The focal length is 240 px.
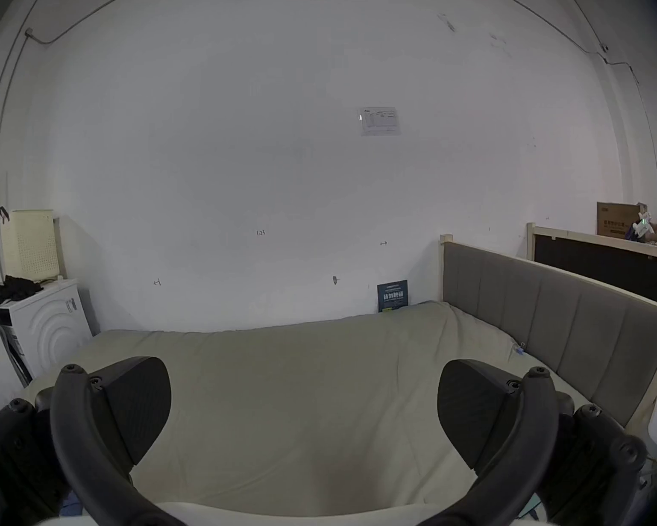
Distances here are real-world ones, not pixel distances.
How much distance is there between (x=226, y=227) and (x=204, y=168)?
32.6 cm

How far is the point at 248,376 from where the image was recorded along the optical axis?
76.1cm

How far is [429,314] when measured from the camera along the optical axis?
1.064m

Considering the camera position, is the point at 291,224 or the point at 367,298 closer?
the point at 291,224

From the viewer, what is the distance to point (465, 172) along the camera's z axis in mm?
1209

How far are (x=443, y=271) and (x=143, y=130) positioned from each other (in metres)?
1.824

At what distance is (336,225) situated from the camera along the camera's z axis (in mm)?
1181

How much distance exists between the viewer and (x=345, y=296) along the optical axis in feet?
4.136

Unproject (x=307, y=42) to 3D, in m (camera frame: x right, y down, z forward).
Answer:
(-0.078, -1.194, 0.947)

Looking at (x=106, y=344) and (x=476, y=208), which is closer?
(x=106, y=344)

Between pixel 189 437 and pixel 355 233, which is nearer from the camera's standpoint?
pixel 189 437

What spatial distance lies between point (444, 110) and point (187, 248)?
162.6 centimetres

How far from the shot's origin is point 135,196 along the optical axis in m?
1.009

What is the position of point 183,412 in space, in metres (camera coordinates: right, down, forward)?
(-0.420, 0.463, 0.557)

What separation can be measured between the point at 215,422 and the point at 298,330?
0.608m

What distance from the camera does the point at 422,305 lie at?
1201 mm

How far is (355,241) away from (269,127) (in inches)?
28.12

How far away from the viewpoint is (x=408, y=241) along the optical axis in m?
1.244

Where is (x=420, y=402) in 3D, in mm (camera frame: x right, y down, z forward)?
(262, 387, 577)

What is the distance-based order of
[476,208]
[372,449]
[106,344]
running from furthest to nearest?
[476,208] > [106,344] > [372,449]

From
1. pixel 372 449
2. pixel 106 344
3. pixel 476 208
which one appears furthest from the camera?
pixel 476 208

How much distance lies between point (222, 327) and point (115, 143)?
127.2 cm

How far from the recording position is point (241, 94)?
3.208 feet
